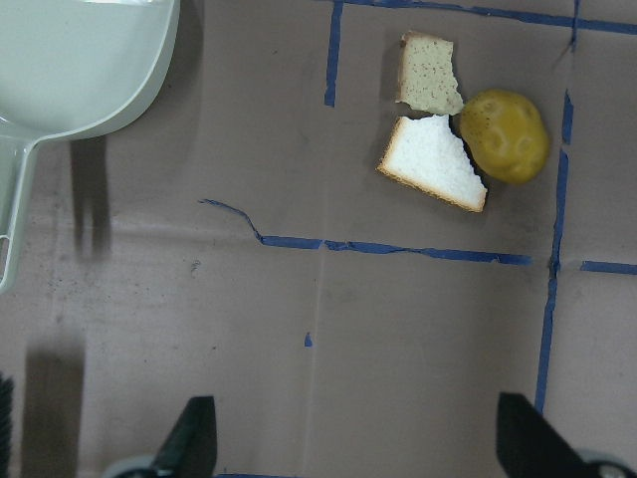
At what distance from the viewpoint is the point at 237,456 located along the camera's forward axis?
460 mm

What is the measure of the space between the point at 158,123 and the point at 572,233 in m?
0.421

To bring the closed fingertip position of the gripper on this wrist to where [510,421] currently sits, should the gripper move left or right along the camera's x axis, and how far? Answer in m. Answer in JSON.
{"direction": "right", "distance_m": 0.044}

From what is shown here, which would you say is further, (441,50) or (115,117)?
(441,50)

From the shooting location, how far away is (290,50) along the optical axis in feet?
1.458

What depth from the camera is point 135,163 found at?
44.4 centimetres

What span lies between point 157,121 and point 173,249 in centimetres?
12.3

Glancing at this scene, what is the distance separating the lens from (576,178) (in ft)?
1.511

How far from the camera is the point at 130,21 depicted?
43.5cm

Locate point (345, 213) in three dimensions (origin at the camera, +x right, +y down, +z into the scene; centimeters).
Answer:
(2.5, -2.5, 45.3)

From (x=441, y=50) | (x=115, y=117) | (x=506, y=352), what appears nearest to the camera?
(x=115, y=117)

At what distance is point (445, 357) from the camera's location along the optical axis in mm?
463

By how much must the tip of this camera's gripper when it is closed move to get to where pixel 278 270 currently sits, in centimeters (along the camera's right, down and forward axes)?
(-5.3, -2.7, 29.3)

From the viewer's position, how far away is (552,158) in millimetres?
459

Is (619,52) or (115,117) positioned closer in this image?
(115,117)

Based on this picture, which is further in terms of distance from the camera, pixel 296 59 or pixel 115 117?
pixel 296 59

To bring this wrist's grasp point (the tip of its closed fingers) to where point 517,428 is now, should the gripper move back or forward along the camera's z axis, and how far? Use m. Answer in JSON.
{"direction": "back", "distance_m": 0.030}

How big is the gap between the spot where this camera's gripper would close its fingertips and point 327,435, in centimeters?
33.2

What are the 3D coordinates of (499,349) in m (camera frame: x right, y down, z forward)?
(0.179, 0.110, 0.465)

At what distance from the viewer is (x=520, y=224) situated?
461mm

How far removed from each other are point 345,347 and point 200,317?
5.73 inches

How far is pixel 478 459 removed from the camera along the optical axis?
1.540 ft

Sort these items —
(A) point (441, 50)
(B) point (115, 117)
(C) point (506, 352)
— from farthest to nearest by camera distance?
(C) point (506, 352), (A) point (441, 50), (B) point (115, 117)

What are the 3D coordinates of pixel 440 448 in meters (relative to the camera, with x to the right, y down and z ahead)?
(0.121, 0.212, 0.467)

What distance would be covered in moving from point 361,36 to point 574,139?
23.4 centimetres

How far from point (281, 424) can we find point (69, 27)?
432 mm

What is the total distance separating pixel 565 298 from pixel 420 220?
168mm
